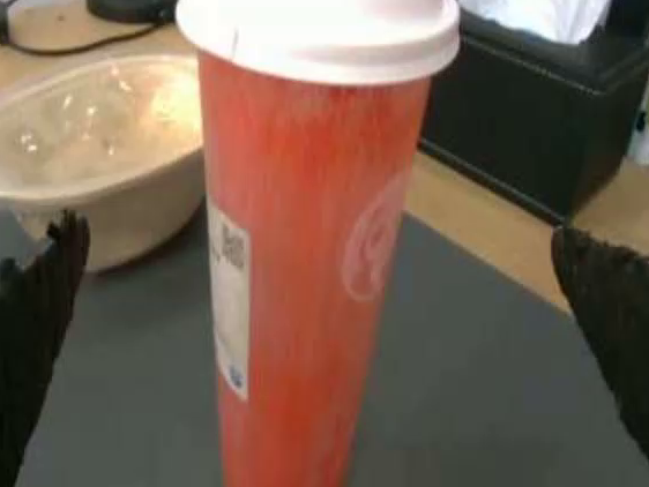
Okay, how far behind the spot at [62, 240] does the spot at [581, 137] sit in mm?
About 325 millimetres

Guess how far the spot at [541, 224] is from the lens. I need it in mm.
About 455 millimetres

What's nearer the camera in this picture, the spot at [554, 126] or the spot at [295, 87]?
The spot at [295, 87]

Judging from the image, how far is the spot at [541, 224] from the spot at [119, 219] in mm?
About 319 millimetres

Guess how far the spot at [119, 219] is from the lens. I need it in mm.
About 321 millimetres

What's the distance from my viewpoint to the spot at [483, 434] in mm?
About 303 millimetres

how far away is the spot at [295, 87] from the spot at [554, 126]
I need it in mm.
About 345 millimetres

